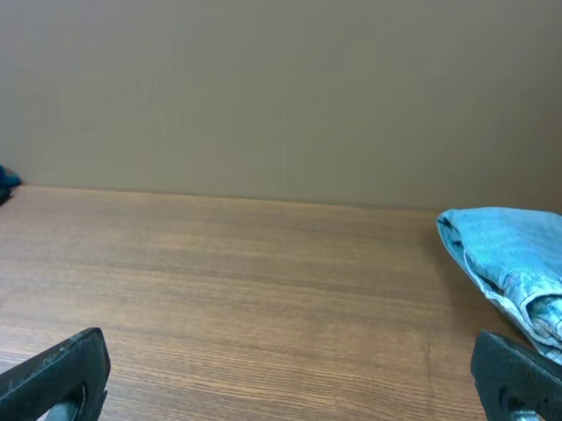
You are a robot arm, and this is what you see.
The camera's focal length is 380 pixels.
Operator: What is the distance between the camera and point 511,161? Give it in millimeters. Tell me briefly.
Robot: Measured from the camera, point 511,161 is 547 millimeters away.
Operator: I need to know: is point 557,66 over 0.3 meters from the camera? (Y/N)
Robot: Y
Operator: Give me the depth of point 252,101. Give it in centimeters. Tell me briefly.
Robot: The estimated depth of point 252,101 from the camera is 58.1 centimeters.
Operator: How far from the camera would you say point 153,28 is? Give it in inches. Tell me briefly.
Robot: The depth of point 153,28 is 22.0 inches.
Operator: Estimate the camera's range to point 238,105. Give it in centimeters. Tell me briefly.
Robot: Point 238,105 appears at a camera distance of 58.9 centimeters.
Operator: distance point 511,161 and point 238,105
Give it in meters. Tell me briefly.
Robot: The direct distance between point 511,161 and point 238,105 works out to 0.420 meters.
